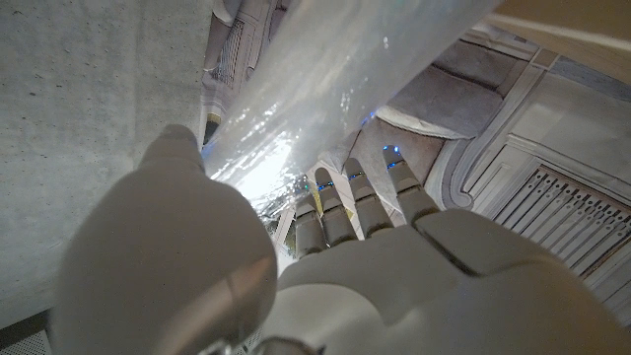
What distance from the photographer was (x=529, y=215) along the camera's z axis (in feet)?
1.24

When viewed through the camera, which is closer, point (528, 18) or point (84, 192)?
point (528, 18)

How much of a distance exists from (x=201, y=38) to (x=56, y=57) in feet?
1.27

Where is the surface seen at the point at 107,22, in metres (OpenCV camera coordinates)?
(-0.564, -0.412, 0.608)

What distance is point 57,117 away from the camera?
25.42 inches

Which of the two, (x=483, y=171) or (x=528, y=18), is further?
(x=483, y=171)

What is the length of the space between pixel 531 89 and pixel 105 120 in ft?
3.63

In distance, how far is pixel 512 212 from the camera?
391 millimetres

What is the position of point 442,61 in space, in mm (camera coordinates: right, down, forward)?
(243, -210, 409)

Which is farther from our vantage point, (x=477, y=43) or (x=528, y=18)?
(x=477, y=43)

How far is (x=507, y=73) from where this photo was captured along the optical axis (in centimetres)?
36.3

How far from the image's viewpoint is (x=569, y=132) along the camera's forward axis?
0.34m

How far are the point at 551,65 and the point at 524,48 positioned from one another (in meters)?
0.04

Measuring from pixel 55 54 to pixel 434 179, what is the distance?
97.5 cm

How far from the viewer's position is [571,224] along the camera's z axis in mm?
354

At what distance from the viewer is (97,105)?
693 millimetres

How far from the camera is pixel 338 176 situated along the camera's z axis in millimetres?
554
